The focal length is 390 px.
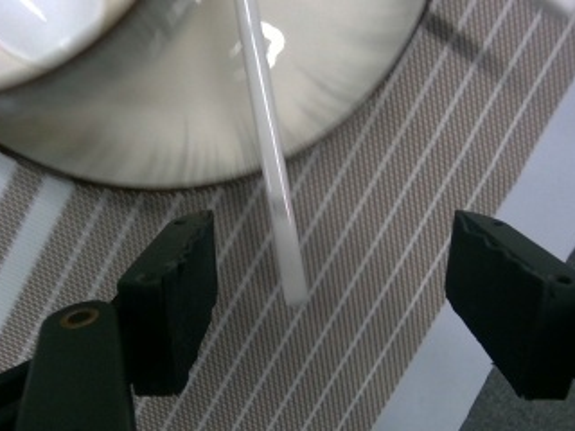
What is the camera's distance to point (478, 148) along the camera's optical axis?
15.3cm

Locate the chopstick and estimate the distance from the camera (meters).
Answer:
(272, 169), 0.126 meters

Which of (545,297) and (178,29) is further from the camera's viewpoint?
(178,29)

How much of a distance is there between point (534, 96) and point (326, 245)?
102 mm

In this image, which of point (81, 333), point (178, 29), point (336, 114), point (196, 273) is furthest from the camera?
point (178, 29)

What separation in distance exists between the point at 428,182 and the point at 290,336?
0.084 meters

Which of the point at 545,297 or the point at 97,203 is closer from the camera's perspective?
the point at 545,297

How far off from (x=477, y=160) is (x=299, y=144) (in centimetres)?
7.8

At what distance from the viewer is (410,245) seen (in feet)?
0.513

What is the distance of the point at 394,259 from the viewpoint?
15.7cm

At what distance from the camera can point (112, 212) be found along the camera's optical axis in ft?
0.505

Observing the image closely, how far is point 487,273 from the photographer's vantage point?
0.267 feet

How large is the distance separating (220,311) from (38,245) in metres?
0.075

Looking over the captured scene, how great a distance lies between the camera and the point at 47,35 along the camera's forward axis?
0.469 ft

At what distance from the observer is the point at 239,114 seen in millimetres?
142

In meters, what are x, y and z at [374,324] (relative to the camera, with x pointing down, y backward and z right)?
(0.044, -0.159, 0.036)

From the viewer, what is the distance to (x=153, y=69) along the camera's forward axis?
5.78 inches

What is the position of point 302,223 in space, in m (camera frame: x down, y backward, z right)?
(0.003, -0.155, 0.006)
